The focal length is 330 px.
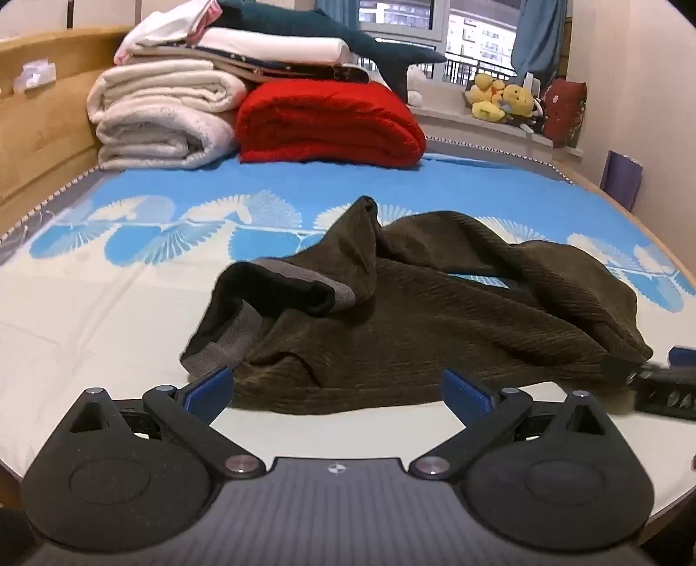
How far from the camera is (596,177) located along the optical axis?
118.9cm

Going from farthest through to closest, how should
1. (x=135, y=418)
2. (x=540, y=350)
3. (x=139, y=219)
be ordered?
(x=139, y=219)
(x=540, y=350)
(x=135, y=418)

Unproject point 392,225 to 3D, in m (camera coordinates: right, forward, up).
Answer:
(0.094, 0.560, 0.115)

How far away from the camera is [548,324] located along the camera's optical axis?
36.8cm

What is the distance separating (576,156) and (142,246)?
6.314 ft

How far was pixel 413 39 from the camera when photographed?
1.763 m

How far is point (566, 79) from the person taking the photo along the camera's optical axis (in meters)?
1.213

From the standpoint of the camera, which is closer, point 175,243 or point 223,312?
point 223,312

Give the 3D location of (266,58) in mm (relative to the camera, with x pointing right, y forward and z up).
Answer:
(-234, 829, 752)

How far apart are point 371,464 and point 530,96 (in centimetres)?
184.9

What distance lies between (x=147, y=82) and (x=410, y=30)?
187.7cm

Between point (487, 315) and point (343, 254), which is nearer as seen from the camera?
point (487, 315)

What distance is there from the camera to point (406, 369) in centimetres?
36.8

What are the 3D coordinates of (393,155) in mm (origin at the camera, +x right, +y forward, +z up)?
(169, 946, 426)

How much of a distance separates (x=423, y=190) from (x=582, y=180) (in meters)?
0.969

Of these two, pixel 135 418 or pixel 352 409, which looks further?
pixel 352 409

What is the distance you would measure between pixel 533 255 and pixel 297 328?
40.0cm

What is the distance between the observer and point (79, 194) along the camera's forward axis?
2.568 feet

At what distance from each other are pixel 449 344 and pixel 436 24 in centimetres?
239.3

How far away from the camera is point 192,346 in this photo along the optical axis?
0.337 meters

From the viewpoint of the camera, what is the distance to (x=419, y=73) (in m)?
1.279

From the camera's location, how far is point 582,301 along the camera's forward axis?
0.393 m

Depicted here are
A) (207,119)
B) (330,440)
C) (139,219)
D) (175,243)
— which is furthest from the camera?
(207,119)
